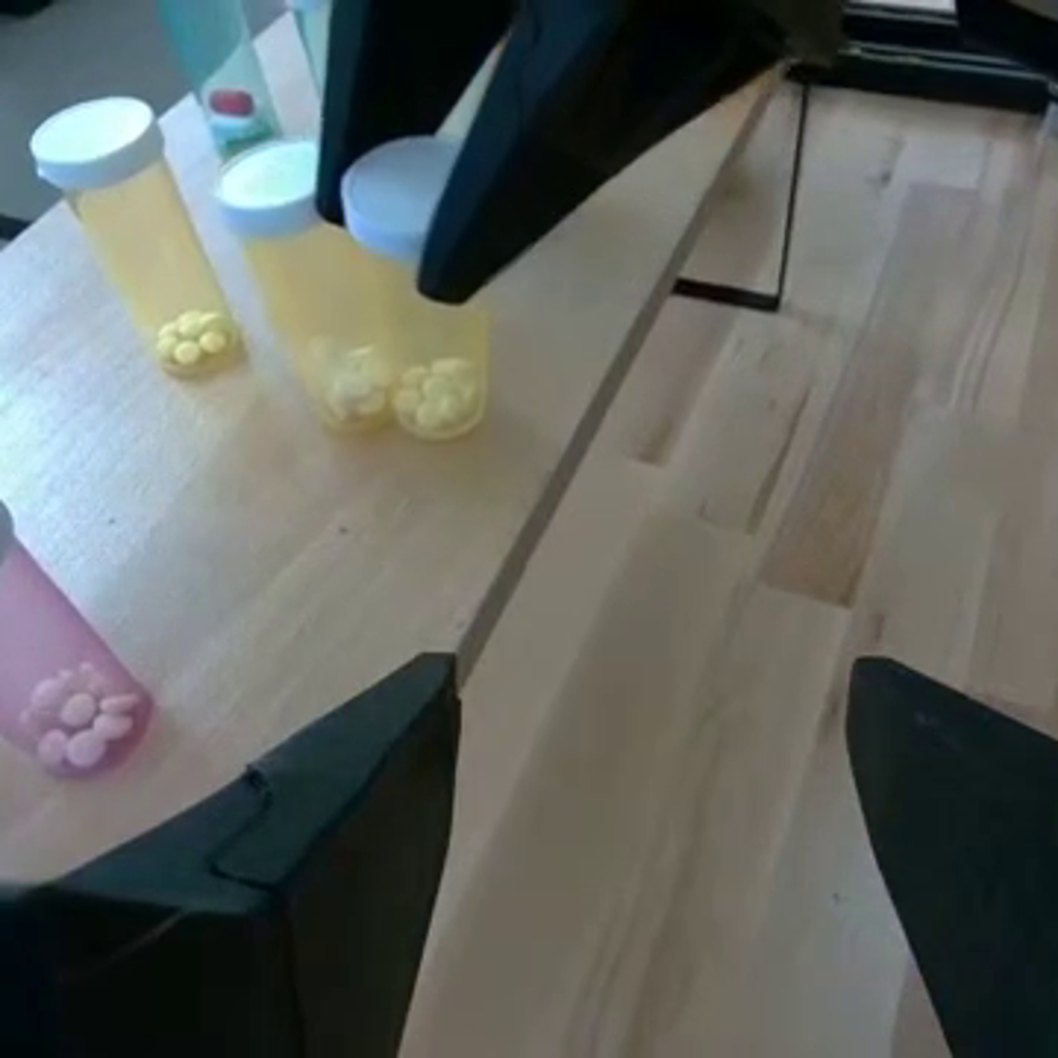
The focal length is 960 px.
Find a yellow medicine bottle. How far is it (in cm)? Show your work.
Position in the image: (98, 148)
Endpoints: (80, 103), (186, 374)
Apparent size = √((186 - 80)² + (374 - 103)²) = 291 px
Actual size ≈ 6.5 cm
Distance = focal length · actual size / apparent size = 960 · 6.5 / 291 = 21.4 cm
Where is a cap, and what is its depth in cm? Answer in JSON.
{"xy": [398, 174], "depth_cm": 16.1}
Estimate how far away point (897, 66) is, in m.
0.57
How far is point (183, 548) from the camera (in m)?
0.21
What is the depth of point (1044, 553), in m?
0.37
